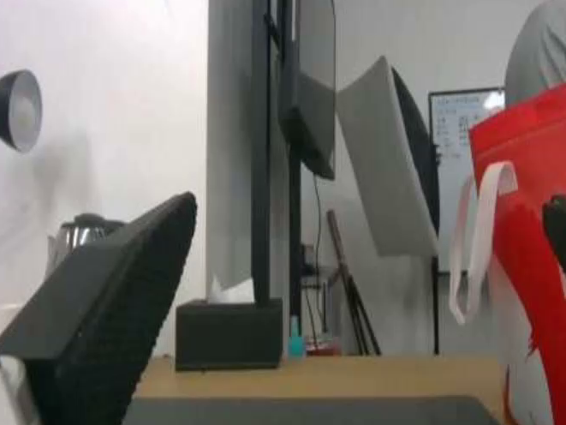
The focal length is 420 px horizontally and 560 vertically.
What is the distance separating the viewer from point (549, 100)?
34.3cm

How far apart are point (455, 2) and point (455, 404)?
2.825 meters

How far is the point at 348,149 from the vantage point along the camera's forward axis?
2.097 metres

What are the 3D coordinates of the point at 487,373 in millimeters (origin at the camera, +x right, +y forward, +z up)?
(398, 765, -235)

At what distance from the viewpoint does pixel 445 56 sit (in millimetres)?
2872

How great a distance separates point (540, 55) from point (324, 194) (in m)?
2.496

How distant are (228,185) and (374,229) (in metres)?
1.246

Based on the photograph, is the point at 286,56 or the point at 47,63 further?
the point at 47,63

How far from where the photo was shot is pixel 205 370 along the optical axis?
85.1 cm

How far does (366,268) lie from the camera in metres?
3.359

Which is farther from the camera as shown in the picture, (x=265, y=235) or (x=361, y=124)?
(x=361, y=124)

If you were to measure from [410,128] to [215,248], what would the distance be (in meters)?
1.082

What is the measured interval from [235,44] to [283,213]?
0.553m

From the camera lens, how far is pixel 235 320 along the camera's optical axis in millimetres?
848

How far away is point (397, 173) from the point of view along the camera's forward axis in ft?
5.883

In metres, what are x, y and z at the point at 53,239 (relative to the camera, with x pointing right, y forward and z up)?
(-0.464, 0.911, -0.041)

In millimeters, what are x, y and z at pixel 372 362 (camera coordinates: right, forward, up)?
(192, 872, -241)

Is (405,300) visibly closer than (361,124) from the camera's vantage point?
No

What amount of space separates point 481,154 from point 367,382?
16.83 inches

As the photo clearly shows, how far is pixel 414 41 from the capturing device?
2961 mm

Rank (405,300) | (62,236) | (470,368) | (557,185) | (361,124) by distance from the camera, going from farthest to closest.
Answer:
(405,300)
(361,124)
(62,236)
(470,368)
(557,185)

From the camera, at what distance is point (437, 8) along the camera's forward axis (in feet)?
9.563

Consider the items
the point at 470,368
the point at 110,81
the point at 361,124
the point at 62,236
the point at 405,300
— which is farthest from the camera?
the point at 405,300
